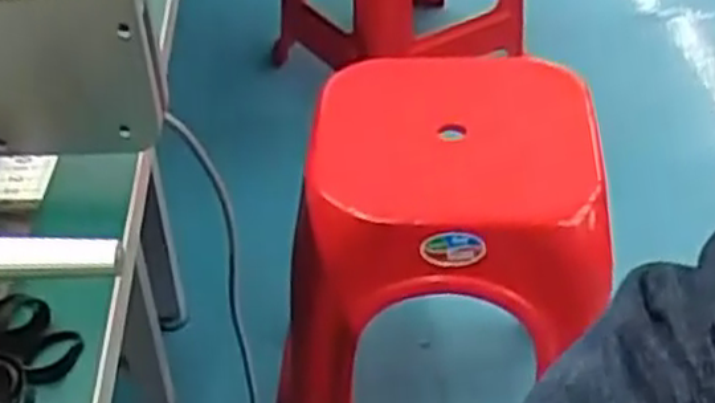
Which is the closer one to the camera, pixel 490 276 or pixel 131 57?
pixel 131 57

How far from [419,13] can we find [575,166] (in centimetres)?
115.5

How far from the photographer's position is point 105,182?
1.674ft

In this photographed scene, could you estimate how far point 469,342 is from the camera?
1.447 meters

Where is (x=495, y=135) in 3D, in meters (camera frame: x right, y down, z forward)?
(0.142, -0.066, 1.015)

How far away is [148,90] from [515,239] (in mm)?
521

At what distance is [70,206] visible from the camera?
527mm

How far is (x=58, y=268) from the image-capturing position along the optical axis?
0.207 meters

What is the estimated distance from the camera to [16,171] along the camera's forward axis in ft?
1.634

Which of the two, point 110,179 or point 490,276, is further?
point 490,276

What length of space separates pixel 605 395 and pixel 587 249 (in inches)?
26.15

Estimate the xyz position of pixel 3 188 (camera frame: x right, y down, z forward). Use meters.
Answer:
(-0.191, -0.007, 0.508)

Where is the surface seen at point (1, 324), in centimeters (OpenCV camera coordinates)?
(-16.0, 5.5, 41.9)

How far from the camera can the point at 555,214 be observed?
1057 mm

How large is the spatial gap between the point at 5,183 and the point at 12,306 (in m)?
0.107

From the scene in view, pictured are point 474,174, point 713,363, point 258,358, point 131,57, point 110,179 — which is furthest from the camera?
point 258,358

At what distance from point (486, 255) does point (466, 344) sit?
1.823 ft

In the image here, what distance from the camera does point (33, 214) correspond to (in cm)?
52.6

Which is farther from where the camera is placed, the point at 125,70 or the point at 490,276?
the point at 490,276

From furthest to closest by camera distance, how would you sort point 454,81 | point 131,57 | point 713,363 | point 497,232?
point 454,81 > point 497,232 > point 131,57 > point 713,363

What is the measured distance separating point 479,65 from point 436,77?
0.062 m

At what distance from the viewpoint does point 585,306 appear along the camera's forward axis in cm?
98.3

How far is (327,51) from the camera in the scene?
6.199 feet
